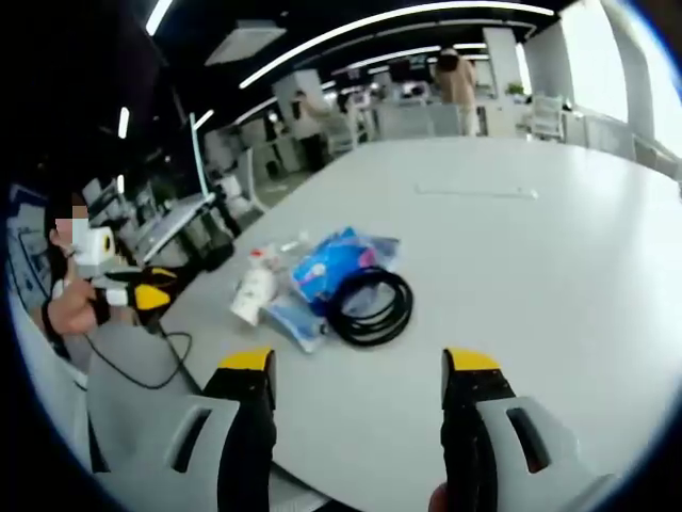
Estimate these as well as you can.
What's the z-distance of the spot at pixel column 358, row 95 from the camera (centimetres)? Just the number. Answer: 301.6
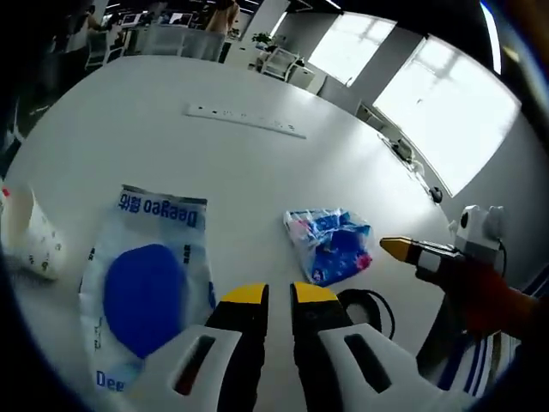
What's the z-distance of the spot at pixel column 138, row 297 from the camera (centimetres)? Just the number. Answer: 9.9
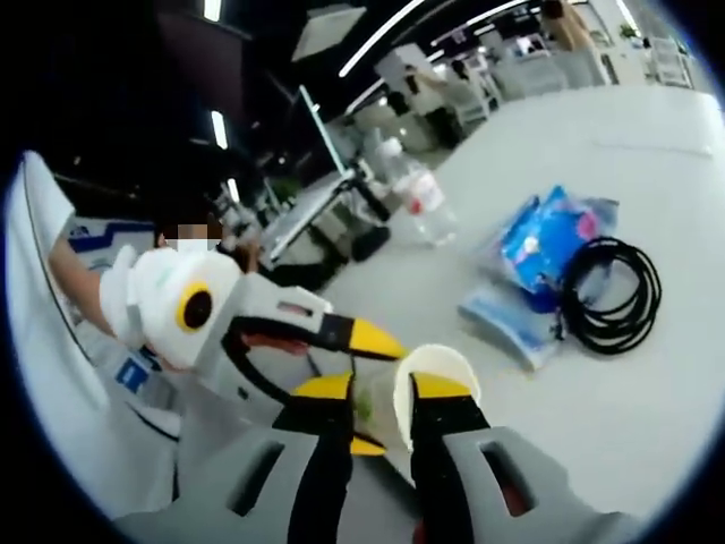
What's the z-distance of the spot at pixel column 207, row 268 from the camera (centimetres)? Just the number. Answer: 10.2
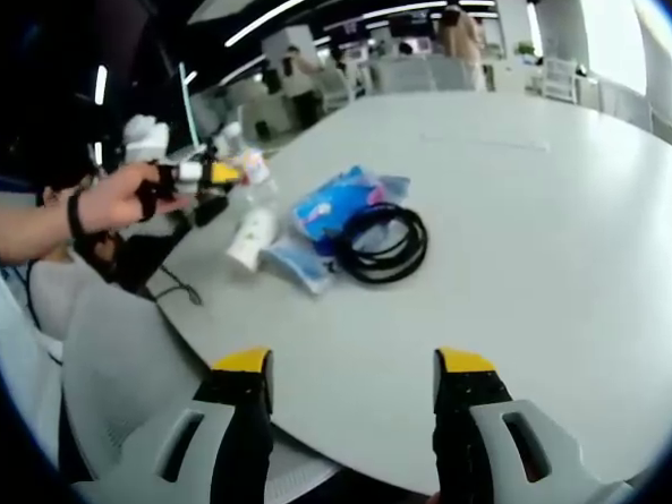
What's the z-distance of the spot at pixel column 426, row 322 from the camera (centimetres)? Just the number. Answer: 20.4
